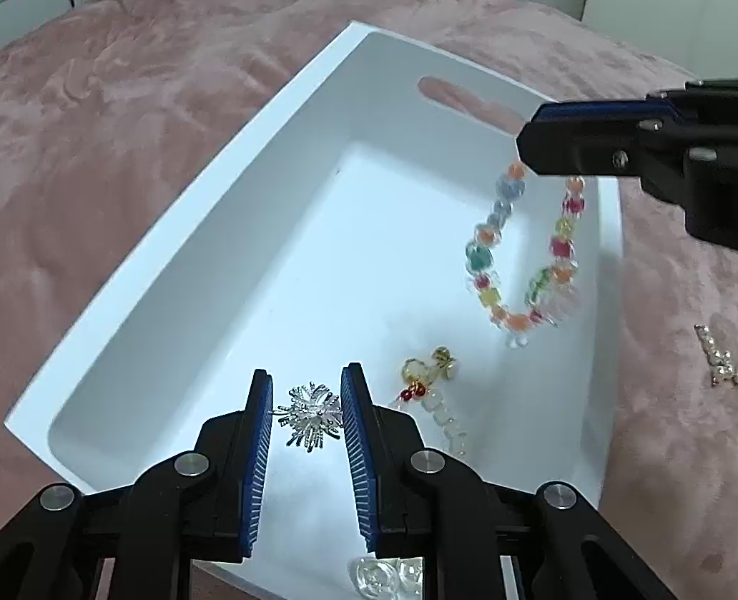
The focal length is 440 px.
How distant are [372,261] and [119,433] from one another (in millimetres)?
180

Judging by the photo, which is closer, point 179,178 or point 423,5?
point 179,178

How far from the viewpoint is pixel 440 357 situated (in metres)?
0.248

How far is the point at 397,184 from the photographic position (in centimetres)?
31.7

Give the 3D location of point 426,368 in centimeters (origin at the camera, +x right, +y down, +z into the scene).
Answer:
(3.3, 3.8, 24.3)

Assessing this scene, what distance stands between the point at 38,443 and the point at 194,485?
0.233 ft

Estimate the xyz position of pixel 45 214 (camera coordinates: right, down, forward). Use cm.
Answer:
(-22.3, -5.8, 24.1)

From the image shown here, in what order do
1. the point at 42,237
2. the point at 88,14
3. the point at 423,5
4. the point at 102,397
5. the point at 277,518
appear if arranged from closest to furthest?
1. the point at 102,397
2. the point at 277,518
3. the point at 42,237
4. the point at 423,5
5. the point at 88,14

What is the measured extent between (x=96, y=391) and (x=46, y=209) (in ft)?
0.675

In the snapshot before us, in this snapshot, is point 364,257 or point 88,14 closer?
point 364,257

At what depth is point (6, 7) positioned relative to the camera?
0.736m

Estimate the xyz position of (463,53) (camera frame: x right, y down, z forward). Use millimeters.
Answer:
(121, -285, 454)

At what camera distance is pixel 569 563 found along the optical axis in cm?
5.6

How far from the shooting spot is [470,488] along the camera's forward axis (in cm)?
7.5

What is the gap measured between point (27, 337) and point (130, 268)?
0.134m

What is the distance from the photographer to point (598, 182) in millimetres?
209

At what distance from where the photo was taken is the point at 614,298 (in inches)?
6.65

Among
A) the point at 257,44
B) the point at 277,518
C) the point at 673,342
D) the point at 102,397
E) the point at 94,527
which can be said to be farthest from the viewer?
the point at 257,44

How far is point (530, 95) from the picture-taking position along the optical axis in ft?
0.805

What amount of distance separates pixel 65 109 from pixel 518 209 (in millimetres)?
494

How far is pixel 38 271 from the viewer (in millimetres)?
216

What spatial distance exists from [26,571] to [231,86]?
383 mm

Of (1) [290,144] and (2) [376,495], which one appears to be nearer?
(2) [376,495]
